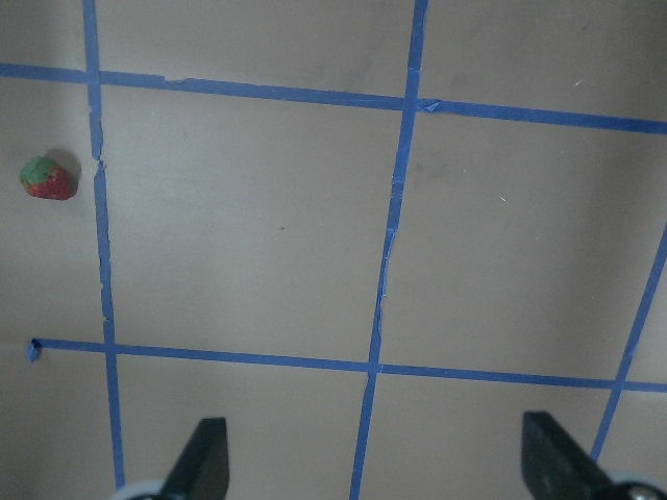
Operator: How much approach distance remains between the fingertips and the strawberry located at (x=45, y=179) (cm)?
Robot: about 21.1 cm
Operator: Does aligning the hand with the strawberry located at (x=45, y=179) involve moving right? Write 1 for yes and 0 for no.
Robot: 0
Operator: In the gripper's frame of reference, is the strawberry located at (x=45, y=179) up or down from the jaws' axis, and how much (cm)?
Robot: up by 9.0 cm
